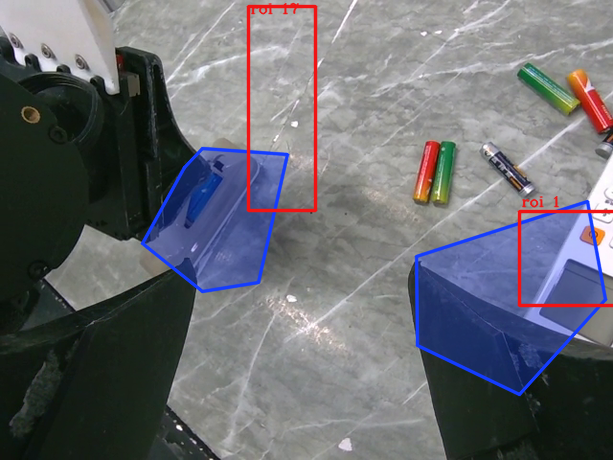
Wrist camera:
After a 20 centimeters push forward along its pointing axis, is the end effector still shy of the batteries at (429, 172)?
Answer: No.
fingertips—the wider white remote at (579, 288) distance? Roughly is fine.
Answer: About 17 centimeters.
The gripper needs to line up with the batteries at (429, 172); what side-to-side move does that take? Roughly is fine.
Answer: 8 centimeters right.
